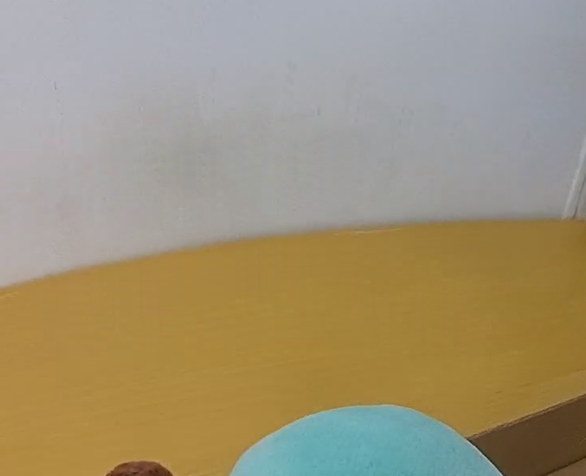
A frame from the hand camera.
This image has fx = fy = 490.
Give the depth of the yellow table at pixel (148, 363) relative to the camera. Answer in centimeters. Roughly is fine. It's 47cm away.
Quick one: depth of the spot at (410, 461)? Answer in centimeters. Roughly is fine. Approximately 9cm.
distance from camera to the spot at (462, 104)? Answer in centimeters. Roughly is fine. That's 73cm.
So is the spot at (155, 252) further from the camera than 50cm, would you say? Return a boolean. True
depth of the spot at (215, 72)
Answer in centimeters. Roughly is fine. Approximately 61cm.
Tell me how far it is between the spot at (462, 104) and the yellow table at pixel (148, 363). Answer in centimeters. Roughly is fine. About 58cm.
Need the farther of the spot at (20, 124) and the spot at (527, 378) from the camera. The spot at (20, 124) is more distant.
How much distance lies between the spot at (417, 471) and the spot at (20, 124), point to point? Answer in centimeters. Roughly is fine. It's about 63cm.
